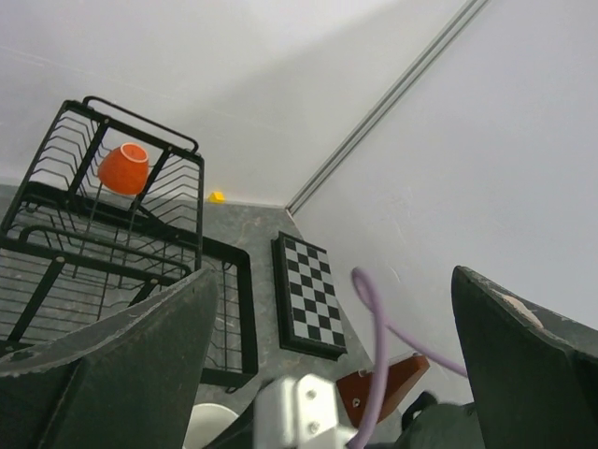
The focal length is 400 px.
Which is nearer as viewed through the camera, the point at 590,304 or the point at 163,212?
the point at 590,304

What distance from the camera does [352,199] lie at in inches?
43.50

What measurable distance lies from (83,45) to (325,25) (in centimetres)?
42.4

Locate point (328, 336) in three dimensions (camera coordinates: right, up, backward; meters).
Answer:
(0.068, -0.251, -0.904)

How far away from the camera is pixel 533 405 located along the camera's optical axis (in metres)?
0.08

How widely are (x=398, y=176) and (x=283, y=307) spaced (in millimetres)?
432

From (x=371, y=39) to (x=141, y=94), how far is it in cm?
48.5

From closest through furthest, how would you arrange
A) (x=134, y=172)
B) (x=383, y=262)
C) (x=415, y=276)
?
(x=134, y=172) → (x=415, y=276) → (x=383, y=262)

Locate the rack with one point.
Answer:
[76, 252]

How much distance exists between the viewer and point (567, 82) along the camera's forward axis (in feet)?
2.46

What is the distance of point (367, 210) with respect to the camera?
1070 millimetres

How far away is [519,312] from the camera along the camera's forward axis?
0.09m

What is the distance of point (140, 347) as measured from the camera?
9.5cm

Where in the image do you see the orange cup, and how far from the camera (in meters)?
(123, 168), 0.580 meters

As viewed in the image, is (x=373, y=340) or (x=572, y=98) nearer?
(x=572, y=98)

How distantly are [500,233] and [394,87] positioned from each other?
0.45m

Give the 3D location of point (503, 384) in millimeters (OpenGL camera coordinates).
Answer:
(52, -41, -98)

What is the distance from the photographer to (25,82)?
2.137 feet

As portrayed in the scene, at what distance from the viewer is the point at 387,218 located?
102.8cm
